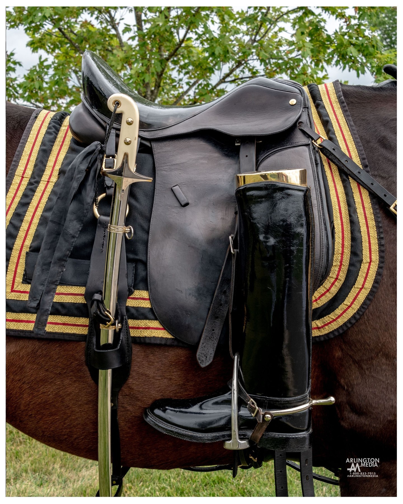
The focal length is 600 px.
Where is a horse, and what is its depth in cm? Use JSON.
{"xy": [175, 369], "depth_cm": 108.8}
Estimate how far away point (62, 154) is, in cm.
115.1
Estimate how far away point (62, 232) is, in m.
1.06
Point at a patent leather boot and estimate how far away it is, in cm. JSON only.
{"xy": [261, 329], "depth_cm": 102.4}
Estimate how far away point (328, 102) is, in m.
1.14
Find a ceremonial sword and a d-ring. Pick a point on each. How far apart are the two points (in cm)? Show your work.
Ceremonial sword: pixel (113, 268), depth ≈ 101.7 cm
D-ring: pixel (96, 207), depth ≈ 106.8 cm
Gap across the image ≈ 11.3 cm
Depth gap = 106.8 − 101.7 = 5.1 cm
Distance = √(gap across the image² + depth gap²) = √(11.3² + 5.1²) = 12.4 cm
